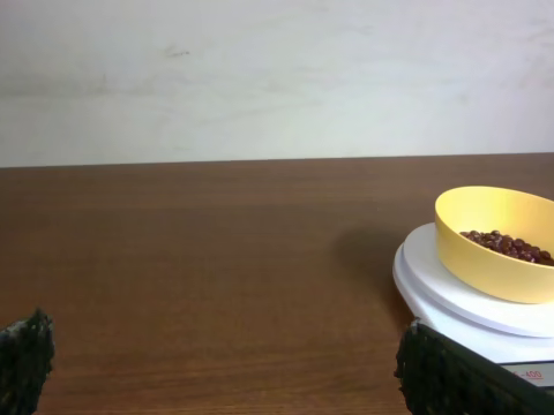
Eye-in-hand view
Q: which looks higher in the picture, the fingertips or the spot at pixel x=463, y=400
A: the fingertips
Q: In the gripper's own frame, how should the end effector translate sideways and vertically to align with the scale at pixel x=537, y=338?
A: 22.5cm right, then 13.3cm down
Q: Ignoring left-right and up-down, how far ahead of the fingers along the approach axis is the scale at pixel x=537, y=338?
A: 13.2cm
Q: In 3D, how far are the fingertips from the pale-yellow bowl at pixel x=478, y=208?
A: 34.8cm
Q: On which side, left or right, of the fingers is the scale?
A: right
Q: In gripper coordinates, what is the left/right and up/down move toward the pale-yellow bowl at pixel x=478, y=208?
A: 23.3cm right, then 8.2cm down
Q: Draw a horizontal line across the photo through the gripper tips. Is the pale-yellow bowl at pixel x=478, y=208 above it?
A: yes
